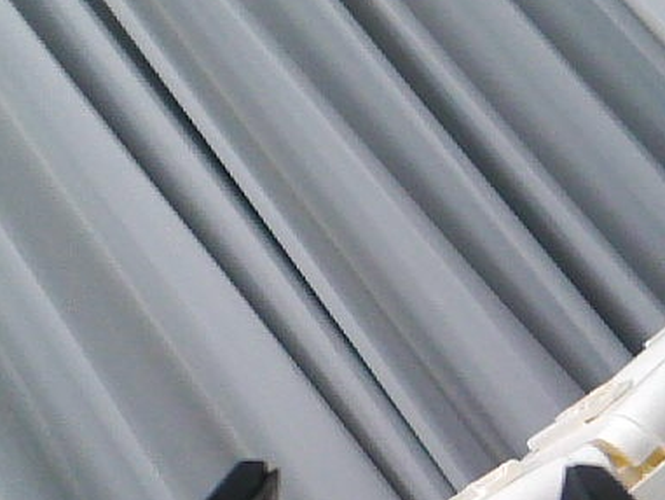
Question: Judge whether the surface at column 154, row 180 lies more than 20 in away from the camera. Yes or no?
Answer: Yes

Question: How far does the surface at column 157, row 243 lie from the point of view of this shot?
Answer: 37.3 in

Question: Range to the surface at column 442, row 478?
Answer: 34.1 in

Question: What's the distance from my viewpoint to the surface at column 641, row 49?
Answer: 42.7 in

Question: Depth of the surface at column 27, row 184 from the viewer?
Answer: 39.0 in

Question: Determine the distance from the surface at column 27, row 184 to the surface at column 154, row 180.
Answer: 5.3 in

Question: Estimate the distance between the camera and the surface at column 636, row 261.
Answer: 39.4 in

